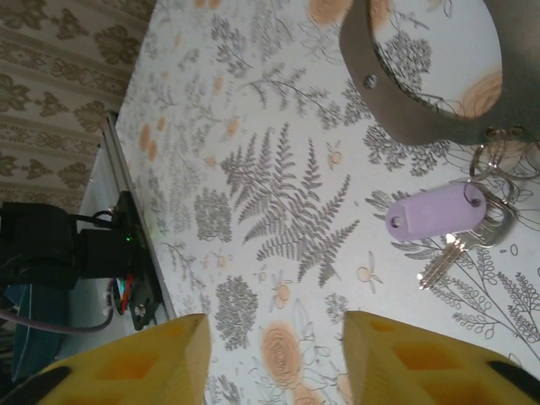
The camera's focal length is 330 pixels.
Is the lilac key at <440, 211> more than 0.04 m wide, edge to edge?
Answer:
no
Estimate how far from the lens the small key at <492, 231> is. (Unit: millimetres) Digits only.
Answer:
141
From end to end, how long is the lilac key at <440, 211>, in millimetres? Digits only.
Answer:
48
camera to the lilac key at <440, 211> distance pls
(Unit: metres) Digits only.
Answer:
0.16
